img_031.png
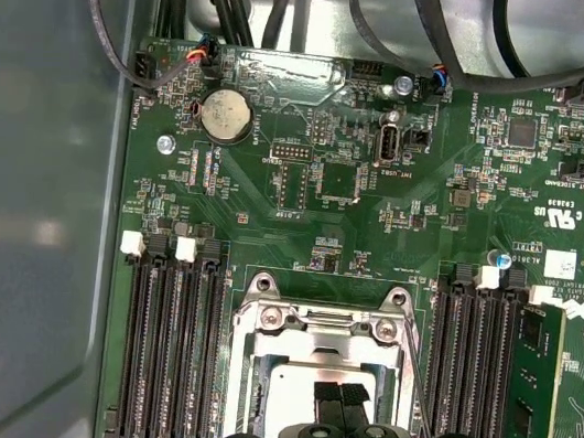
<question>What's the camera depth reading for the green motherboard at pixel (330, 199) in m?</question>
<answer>0.180 meters</answer>
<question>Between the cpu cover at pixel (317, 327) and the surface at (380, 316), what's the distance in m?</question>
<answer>0.026 meters</answer>
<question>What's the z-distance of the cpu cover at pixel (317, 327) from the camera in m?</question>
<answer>0.174 meters</answer>
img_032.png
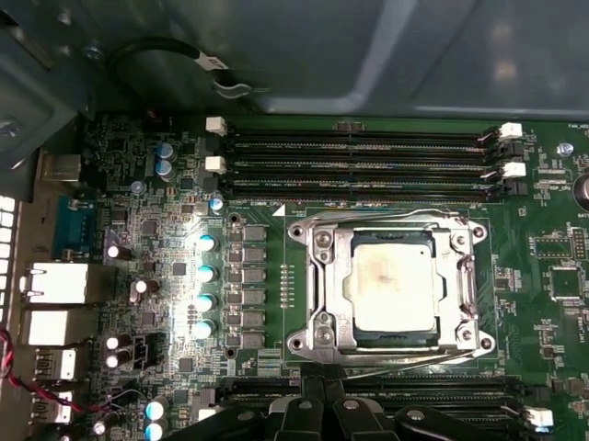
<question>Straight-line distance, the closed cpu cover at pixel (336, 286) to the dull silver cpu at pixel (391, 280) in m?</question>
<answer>0.027 meters</answer>
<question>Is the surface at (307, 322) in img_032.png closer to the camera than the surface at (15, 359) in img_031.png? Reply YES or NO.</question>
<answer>NO</answer>
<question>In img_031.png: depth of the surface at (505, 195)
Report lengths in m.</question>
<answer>0.178 meters</answer>
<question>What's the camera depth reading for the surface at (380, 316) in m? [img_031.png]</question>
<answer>0.174 meters</answer>
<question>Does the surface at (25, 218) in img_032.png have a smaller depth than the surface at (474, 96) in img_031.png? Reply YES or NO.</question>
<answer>YES</answer>
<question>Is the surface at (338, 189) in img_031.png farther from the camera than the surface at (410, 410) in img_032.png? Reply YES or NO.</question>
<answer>YES</answer>
